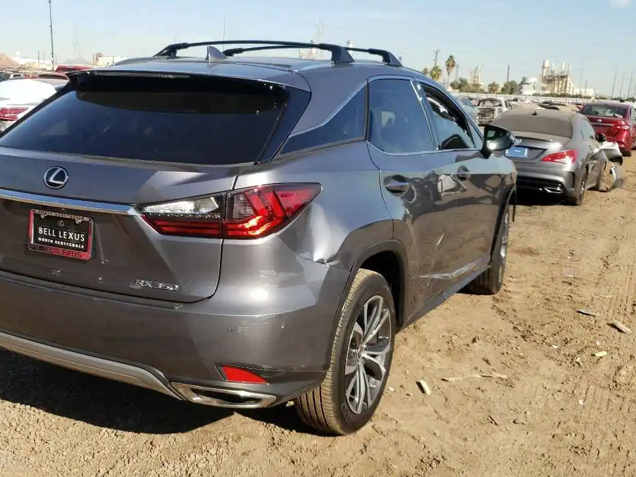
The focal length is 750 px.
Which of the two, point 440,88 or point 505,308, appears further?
point 505,308

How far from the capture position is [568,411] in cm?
431

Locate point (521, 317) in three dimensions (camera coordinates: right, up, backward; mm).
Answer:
(1635, -639, -6033)

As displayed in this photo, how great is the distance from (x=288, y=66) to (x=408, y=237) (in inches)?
43.2

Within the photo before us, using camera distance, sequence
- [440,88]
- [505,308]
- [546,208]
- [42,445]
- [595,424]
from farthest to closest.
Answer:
1. [546,208]
2. [505,308]
3. [440,88]
4. [595,424]
5. [42,445]

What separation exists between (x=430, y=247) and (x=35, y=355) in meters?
2.29

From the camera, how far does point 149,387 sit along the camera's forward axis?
3.11 metres

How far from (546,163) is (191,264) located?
399 inches

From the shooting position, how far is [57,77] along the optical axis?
18.8 metres

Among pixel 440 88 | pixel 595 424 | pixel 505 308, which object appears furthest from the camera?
pixel 505 308

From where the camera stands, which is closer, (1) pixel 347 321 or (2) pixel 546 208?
(1) pixel 347 321

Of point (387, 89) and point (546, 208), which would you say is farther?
point (546, 208)

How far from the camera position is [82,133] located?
11.1 feet

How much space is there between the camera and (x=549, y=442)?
392 centimetres

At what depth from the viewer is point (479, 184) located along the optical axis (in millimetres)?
5310

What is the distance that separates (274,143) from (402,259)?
115 centimetres

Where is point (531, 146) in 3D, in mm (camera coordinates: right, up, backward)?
(3443, 1485, -12212)

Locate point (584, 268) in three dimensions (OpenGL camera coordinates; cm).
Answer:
(281, -31, -796)

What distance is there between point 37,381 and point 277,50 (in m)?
2.55

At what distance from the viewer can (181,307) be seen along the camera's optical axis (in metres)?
2.94

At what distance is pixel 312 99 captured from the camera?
3.51 metres

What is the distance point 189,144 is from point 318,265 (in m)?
0.74

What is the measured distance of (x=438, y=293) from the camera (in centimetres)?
479
